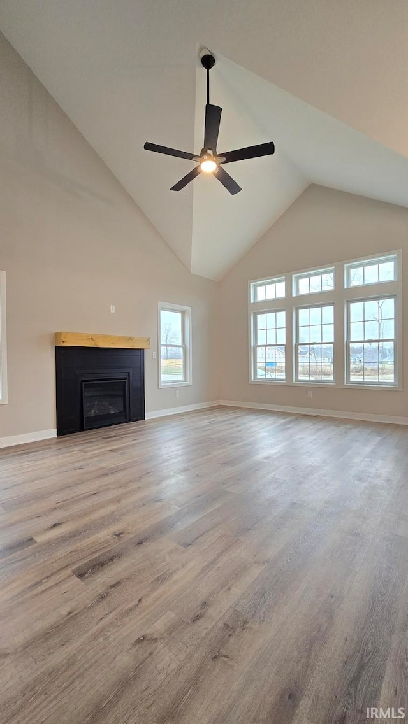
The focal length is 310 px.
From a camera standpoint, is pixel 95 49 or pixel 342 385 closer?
pixel 95 49

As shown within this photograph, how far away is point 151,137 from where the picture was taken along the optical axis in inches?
178

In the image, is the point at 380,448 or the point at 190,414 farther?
the point at 190,414

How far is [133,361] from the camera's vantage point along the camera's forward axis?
5648 millimetres

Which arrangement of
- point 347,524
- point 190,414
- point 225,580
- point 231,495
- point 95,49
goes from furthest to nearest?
point 190,414, point 95,49, point 231,495, point 347,524, point 225,580

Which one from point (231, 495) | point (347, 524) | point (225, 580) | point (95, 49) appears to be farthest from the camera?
point (95, 49)

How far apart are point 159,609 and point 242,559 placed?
528 millimetres

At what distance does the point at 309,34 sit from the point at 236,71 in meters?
0.98

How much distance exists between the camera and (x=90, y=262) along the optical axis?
510 centimetres

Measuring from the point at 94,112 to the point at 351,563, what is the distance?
6008mm

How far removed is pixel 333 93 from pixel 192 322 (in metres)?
4.53

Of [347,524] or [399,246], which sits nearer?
[347,524]

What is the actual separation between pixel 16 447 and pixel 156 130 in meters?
4.81

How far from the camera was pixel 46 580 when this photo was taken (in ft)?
5.02

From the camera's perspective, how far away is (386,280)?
541 centimetres

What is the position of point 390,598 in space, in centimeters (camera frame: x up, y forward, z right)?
(-108, 140, 85)

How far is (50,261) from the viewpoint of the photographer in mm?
4617

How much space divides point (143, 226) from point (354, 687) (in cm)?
631

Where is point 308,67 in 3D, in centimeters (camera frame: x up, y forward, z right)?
(290, 303, 103)

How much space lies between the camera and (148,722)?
915 mm

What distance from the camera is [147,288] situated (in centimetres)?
600

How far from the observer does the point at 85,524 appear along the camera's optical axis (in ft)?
6.75

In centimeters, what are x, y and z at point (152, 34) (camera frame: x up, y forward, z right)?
(361, 338, -57)
